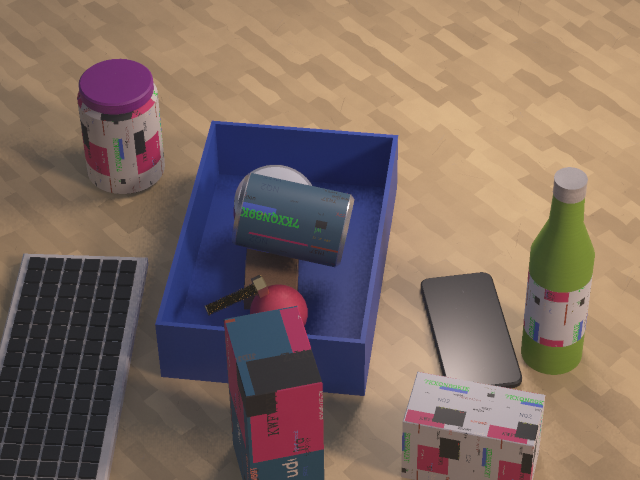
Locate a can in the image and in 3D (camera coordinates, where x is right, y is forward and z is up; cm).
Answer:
(292, 219), at (-2.7, 173.1, 2.0)

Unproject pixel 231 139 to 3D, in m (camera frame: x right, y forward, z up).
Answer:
(-0.095, 1.911, 0.108)

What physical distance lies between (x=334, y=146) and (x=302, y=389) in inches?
17.89

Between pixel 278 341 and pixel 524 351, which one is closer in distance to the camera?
pixel 278 341

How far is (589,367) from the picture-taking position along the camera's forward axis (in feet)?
5.719

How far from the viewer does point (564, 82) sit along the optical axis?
2058 mm

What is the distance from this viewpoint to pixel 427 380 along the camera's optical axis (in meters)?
1.627

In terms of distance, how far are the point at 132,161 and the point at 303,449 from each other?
0.466 metres

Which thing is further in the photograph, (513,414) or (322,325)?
(322,325)

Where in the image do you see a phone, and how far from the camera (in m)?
(470, 329), 1.771 m

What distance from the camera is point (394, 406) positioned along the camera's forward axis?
1.711 m

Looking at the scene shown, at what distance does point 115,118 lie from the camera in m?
1.853

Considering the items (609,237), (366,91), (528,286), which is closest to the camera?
(528,286)

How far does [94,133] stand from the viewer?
6.146 ft

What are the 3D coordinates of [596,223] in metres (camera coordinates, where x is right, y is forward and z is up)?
(0.293, 1.889, 0.017)

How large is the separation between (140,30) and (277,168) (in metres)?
0.400

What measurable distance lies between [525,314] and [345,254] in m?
0.229

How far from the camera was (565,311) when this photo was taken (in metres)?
1.675

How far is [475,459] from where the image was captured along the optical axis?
1604 millimetres
